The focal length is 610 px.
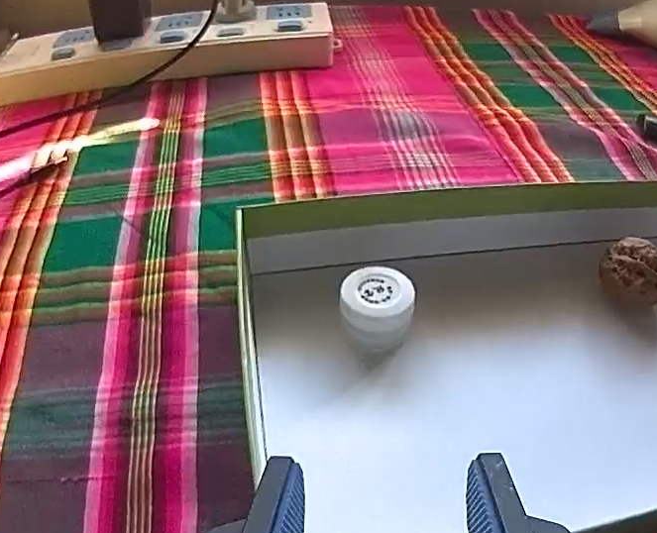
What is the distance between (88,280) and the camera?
253mm

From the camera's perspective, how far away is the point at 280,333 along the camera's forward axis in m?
0.227

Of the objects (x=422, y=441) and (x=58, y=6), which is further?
(x=58, y=6)

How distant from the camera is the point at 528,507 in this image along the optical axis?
0.564 ft

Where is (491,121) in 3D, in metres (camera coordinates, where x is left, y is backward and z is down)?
(-0.096, -0.351, -0.088)

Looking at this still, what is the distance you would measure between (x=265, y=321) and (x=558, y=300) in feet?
0.389

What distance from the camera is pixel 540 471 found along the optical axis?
182mm

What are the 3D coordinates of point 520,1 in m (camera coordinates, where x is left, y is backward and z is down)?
(-0.192, -0.570, -0.279)

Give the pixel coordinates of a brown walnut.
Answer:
(634, 274)

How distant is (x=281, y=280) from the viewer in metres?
0.247

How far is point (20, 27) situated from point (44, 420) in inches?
19.69

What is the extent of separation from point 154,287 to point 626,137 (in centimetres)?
29.2

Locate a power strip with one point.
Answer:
(171, 36)

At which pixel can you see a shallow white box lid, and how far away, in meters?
(532,417), 0.197 meters

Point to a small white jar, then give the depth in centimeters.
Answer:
(377, 304), 21.2 centimeters

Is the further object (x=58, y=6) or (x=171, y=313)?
(x=58, y=6)

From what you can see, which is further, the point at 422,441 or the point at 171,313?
the point at 171,313

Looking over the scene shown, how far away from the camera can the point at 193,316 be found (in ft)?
0.774

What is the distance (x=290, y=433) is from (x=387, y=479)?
0.117ft

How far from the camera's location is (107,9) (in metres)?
0.384

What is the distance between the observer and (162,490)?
18.1 cm
